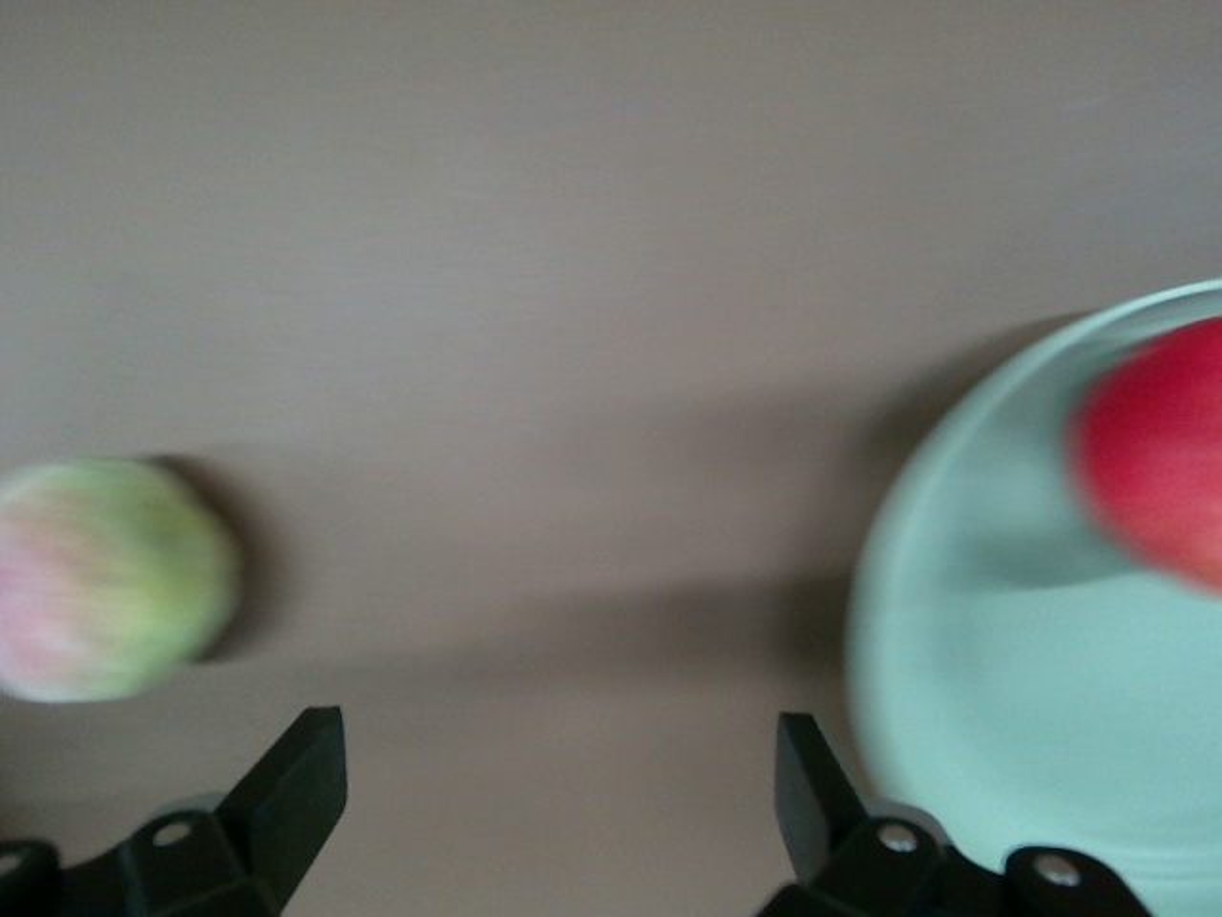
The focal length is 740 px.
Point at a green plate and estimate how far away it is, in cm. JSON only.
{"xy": [1037, 673], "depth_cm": 25.5}
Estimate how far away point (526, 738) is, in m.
0.284
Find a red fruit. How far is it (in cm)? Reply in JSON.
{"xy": [1148, 425], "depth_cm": 19.5}
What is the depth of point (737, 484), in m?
0.263
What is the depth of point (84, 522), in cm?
23.7
